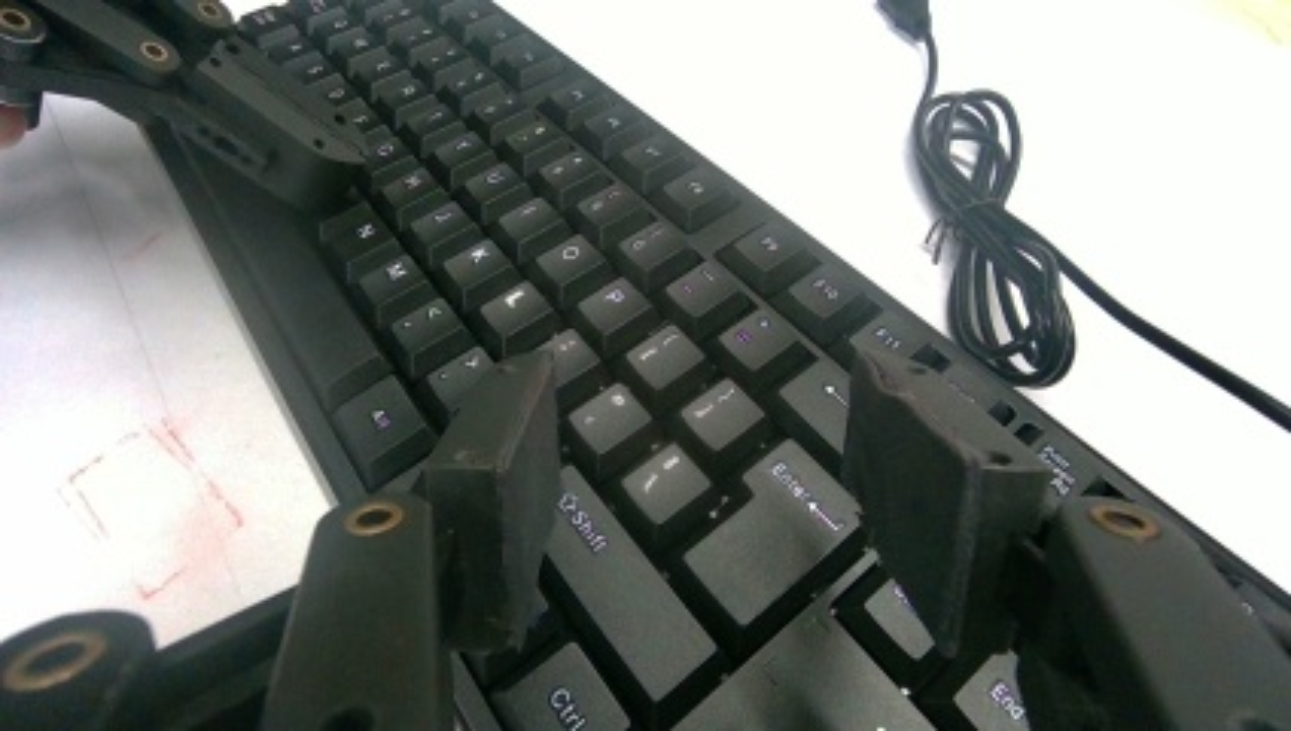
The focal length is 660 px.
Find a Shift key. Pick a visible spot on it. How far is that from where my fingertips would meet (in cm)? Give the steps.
Where the fingertips would meet: at (696, 403), depth: about 11.2 cm
Shift key: at (647, 644), depth: about 11.4 cm
Ahead = object depth - fingertip depth = 11.4 - 11.2 = 0.2 cm
Right of the fingertips: about -0.8 cm
Down from the fingertips: about 4.2 cm
Total distance = sqrt(ahead^2 + right^2 + down^2) = sqrt(0.2^2 + (-0.8)^2 + 4.2^2) = 4.3 cm
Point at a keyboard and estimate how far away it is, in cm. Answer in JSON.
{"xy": [540, 226], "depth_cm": 17.3}
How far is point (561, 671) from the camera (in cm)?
11.2
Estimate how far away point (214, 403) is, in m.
0.169
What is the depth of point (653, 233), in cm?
16.9
